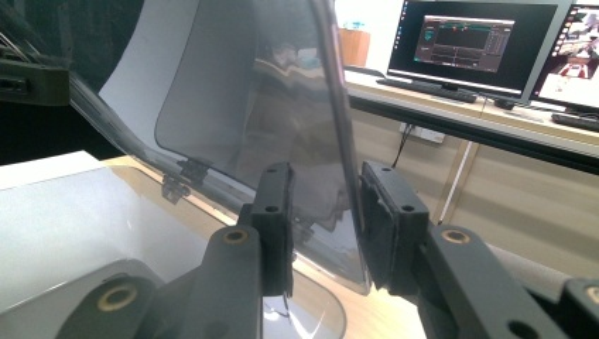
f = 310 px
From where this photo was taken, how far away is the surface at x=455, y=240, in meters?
0.066 m
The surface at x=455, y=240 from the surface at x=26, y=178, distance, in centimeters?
51.9 cm
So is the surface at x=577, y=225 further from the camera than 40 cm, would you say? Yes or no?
Yes
